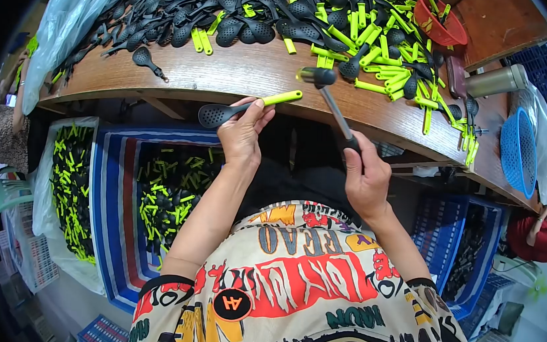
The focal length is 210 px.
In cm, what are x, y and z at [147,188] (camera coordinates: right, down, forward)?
(-68.0, 7.8, 94.8)

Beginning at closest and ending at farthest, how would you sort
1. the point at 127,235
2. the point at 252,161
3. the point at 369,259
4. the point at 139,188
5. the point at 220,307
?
the point at 220,307, the point at 369,259, the point at 252,161, the point at 127,235, the point at 139,188

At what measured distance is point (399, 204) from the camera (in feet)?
3.556

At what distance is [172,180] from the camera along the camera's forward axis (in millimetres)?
950

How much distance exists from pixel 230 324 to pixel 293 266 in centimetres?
10.1

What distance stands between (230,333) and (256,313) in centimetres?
3.3

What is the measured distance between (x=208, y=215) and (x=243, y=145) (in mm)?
120

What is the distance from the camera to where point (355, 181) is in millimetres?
267

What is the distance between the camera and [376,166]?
24.5 cm

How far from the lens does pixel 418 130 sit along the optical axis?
349 millimetres

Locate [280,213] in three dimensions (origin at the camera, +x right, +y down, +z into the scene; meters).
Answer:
(0.012, 0.074, 0.349)

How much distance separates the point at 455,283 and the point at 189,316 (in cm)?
174.1

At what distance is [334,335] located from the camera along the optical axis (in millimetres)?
129

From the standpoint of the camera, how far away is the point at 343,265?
0.715ft

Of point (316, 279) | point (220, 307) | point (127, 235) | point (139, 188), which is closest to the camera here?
point (220, 307)

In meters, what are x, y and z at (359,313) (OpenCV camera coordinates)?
(0.083, 0.141, 0.153)

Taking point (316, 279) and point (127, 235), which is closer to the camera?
point (316, 279)

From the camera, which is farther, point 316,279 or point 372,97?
point 372,97

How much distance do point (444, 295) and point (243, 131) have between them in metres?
1.697

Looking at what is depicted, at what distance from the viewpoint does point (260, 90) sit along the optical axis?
1.131 feet

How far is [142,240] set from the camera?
1002mm

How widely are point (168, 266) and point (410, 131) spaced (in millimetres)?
525

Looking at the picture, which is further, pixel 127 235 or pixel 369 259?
pixel 127 235
